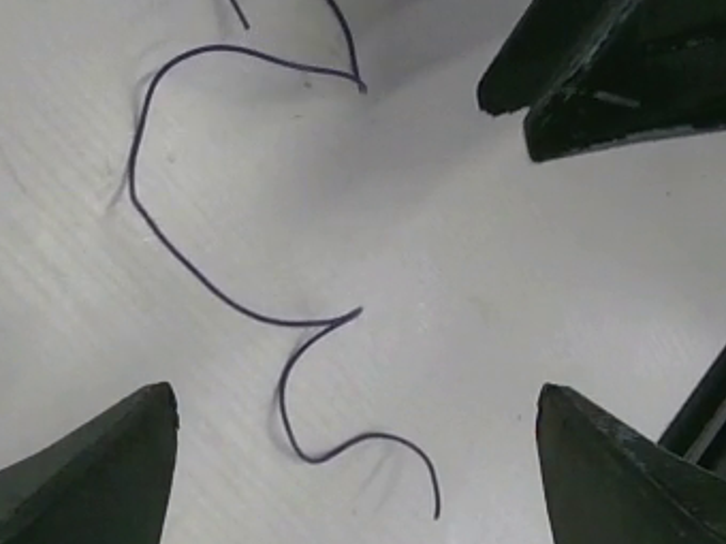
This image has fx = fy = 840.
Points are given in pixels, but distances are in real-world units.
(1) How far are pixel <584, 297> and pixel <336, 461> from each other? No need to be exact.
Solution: roughly 14 centimetres
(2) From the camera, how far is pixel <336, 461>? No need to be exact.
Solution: roughly 31 centimetres
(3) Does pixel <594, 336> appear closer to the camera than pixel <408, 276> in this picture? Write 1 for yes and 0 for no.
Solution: 0
